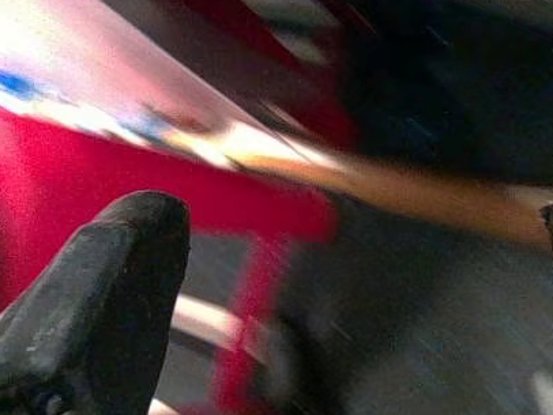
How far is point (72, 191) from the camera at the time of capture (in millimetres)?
372

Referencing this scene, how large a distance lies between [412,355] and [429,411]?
65mm

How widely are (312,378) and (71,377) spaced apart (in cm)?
65.7

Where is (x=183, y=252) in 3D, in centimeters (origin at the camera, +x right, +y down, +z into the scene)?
(-1.6, 0.8, 9.8)

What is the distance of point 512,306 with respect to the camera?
0.608 metres

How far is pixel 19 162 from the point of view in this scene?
341 millimetres

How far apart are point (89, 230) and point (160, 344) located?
0.073 feet

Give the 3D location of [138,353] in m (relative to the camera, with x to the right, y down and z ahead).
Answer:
(-0.019, 0.020, 0.075)

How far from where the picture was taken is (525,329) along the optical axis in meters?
0.600

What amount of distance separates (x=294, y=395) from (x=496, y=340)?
0.795 feet

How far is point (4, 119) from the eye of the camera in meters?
0.341

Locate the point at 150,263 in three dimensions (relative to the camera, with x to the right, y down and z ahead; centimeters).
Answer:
(-1.8, 0.8, 7.9)

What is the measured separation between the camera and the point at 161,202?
91 mm

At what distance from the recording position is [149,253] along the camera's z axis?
0.078 m

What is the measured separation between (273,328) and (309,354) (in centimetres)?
5.7

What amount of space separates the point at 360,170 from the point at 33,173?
1.612 feet

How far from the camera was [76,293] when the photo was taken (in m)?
0.064

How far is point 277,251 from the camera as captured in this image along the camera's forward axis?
0.603 meters

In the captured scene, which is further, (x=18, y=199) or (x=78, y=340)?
(x=18, y=199)
